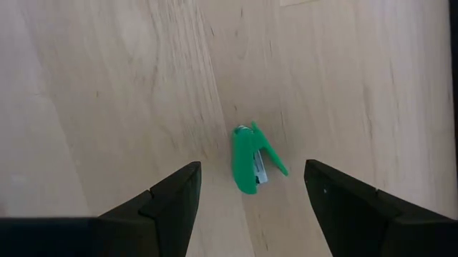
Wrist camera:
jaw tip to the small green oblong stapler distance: 1.0 inches
